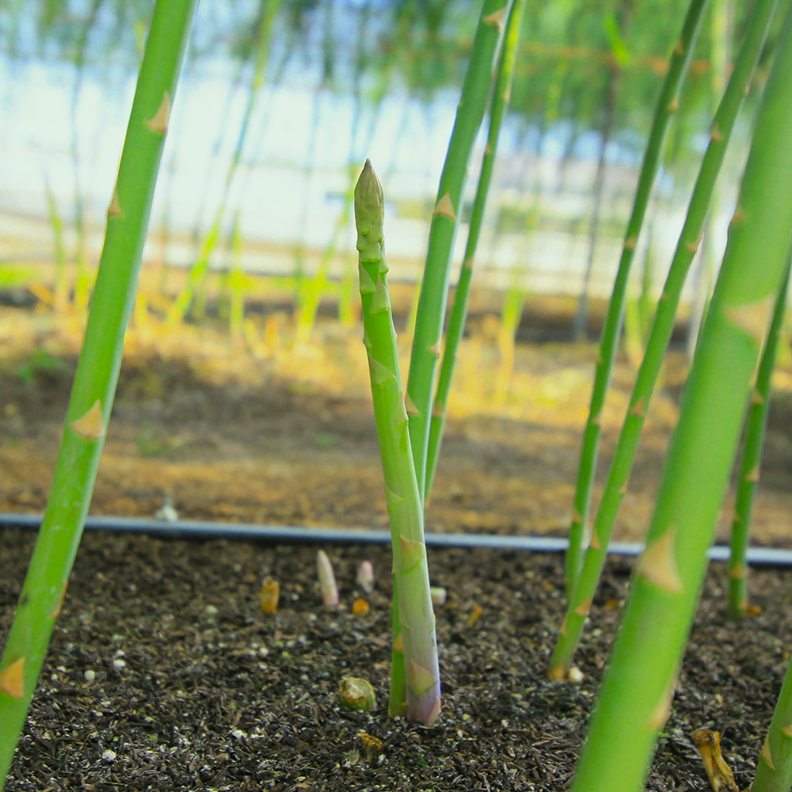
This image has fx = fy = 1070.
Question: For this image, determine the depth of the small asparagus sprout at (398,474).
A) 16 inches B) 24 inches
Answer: A) 16 inches

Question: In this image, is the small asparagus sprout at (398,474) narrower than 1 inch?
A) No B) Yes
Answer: B) Yes

